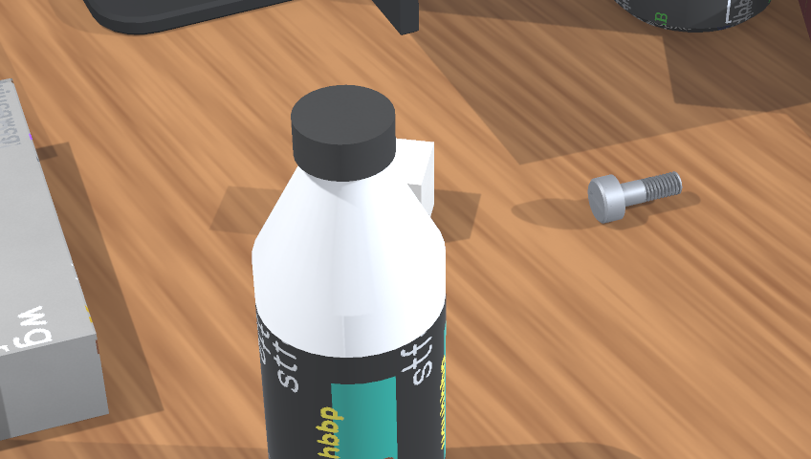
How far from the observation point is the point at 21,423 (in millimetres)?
649

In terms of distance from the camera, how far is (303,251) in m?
0.525

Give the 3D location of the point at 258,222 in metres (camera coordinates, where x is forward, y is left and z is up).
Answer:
(0.749, 0.061, 0.003)

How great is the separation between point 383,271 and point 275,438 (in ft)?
0.272

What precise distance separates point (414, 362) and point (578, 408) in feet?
0.428

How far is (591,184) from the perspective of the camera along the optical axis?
29.23 inches

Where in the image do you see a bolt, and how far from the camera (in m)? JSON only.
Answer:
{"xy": [628, 193], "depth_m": 0.740}

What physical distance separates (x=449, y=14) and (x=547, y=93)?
8.1 centimetres

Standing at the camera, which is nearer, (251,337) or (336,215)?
(336,215)

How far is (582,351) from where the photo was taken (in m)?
0.684

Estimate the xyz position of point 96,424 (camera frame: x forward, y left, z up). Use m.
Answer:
(0.657, 0.113, -0.071)

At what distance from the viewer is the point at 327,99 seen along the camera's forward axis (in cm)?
52.3

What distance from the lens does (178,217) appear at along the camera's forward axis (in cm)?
75.2

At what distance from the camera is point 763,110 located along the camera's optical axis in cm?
80.8

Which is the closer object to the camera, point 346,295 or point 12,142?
point 346,295

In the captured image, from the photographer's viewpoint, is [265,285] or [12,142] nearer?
[265,285]

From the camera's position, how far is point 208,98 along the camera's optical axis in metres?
0.820

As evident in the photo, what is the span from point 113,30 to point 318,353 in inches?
14.58
